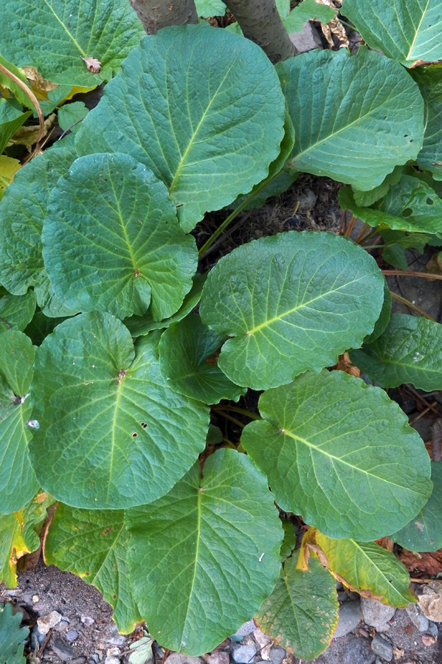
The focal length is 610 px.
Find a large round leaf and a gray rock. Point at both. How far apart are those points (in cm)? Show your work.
Large round leaf: pixel (192, 116), depth: about 61.1 cm
Gray rock: pixel (347, 619), depth: about 76.5 cm
Gap in the image plane: about 60.3 cm
Depth gap = 76.5 - 61.1 = 15.4 cm
Distance = sqrt(gap in the image plane^2 + depth gap^2) = sqrt(60.3^2 + 15.4^2) = 62.2 cm
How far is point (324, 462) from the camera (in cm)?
62.0
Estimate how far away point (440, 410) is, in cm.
84.6
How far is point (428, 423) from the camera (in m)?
0.833
